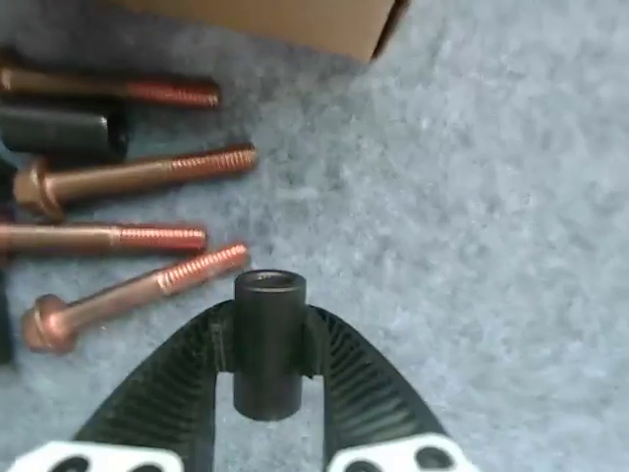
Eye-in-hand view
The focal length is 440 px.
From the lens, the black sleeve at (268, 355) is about 11.2 centimeters away.
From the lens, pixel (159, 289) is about 15.1 centimeters away.
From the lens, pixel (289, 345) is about 11.3 centimeters away.
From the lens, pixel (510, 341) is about 15.7 centimeters away.
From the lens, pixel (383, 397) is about 9.1 centimeters away.
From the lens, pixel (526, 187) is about 15.4 centimeters away.
